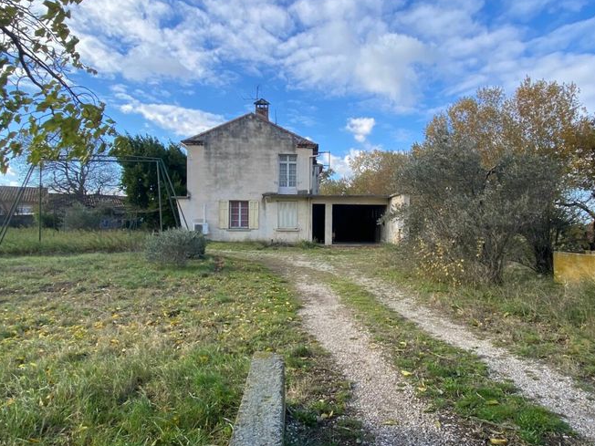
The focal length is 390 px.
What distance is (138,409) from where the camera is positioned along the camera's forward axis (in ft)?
7.93

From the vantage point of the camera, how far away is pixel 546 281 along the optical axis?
6467mm

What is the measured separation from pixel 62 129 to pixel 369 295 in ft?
18.9

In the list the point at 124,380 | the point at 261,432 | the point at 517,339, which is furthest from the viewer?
the point at 517,339

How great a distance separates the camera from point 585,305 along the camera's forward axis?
188 inches

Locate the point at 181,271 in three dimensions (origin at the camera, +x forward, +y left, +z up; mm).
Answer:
(9677, 2752, -1179)

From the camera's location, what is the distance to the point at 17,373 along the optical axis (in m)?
3.23

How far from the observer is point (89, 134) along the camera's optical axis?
279cm

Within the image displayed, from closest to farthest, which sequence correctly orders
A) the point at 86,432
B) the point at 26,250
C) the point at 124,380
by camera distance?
the point at 86,432, the point at 124,380, the point at 26,250

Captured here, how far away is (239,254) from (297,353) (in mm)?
10723

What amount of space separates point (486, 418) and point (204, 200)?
58.8 ft

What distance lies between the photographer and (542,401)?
9.33 ft

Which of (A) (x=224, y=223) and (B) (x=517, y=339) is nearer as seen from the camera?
(B) (x=517, y=339)

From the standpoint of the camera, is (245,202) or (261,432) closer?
(261,432)

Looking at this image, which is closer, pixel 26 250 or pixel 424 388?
pixel 424 388

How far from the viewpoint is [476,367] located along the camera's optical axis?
353 centimetres

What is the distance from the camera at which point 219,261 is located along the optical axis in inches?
449

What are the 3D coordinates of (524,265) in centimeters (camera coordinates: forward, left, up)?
(740, -459, -87)

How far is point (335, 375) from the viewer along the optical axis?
3475 mm

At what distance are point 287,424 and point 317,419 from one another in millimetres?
224

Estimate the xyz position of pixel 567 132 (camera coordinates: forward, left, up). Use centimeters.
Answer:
(1497, -1114, 371)

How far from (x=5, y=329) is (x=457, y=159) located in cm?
747

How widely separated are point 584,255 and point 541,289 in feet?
3.06
